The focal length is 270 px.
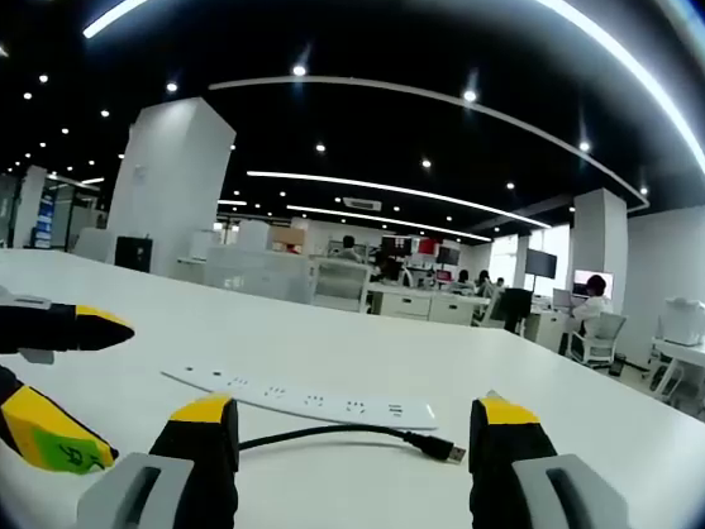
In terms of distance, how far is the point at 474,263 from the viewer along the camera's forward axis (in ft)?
17.60

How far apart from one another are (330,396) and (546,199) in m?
5.64

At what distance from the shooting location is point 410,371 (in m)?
0.38

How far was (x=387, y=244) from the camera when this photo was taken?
16.267ft

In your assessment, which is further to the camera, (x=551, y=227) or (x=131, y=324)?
(x=551, y=227)

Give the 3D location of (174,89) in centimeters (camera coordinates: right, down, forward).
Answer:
(-190.2, -190.0, 192.7)

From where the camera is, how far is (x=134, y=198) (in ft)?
6.85

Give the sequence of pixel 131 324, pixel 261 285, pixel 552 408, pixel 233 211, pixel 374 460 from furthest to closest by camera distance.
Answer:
pixel 233 211 → pixel 261 285 → pixel 131 324 → pixel 552 408 → pixel 374 460

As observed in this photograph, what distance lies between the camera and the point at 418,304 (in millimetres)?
2168

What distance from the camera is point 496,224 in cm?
488.1

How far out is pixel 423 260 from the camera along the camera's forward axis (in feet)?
16.89

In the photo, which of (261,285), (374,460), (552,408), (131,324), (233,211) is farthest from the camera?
(233,211)

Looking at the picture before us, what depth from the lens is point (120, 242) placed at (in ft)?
5.93

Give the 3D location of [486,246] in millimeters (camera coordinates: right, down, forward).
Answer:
(2912, -412, 5311)

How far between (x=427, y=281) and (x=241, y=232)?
216.1 cm

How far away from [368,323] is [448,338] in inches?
8.51

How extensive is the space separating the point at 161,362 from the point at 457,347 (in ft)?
1.86

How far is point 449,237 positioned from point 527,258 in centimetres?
211.6

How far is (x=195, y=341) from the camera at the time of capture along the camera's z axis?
13.65 inches

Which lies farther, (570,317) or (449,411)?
(570,317)

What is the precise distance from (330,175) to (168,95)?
317.1cm

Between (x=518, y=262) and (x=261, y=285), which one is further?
(x=518, y=262)

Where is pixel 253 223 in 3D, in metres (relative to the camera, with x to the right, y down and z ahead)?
(-0.854, -0.360, 2.197)
